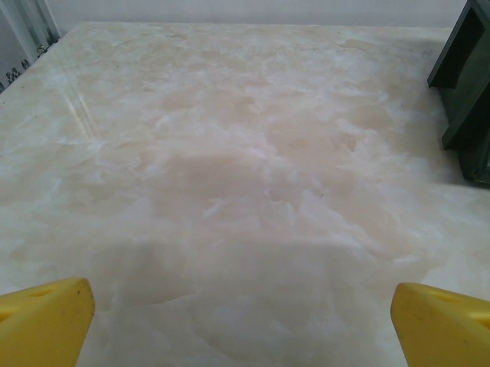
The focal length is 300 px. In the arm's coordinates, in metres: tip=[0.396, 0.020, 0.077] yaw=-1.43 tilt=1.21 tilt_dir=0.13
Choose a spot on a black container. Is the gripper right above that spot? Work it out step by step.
Black container: at (460, 74)
Going straight down, the gripper lands at: (239, 354)
Gap right in the picture ≈ 0.187 m
Gap up in the picture ≈ 0.206 m
Picture right, in the arm's axes = (cos(yaw), sin(yaw)) = (cos(-1.43), sin(-1.43)) = (0.140, -0.990)
Picture up, in the arm's axes = (-sin(yaw), cos(yaw)) = (0.990, 0.140)
Move = gap right × picture right + gap up × picture up = 0.187 × (0.140, -0.990) + 0.206 × (0.990, 0.140) = (0.230, -0.156) m
Goal = tip + move = (0.396, 0.020) + (0.230, -0.156) = (0.626, -0.136) m
Distance to move = √(0.230² + (-0.156)²) = 0.278 m
Lined up (within 0.02 m)? 0.278 ≥ 0.02, so no
